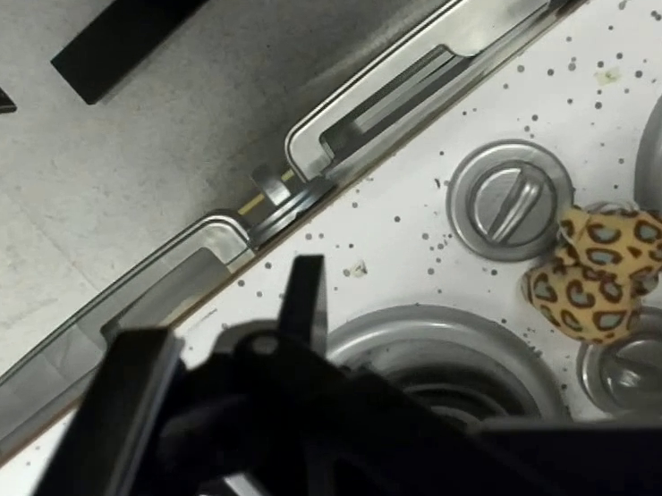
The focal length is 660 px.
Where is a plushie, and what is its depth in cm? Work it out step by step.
Pixel: (597, 273)
Endpoints: (557, 328), (638, 210)
Apparent size = √((638 − 557)² + (328 − 210)²) = 143 px
Real size ≈ 5.7 cm
Depth = focal length × real size / apparent size = 660 × 5.7 / 143 = 26.3 cm
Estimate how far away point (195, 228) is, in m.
0.45
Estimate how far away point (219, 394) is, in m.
0.10
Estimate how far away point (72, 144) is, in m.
0.86
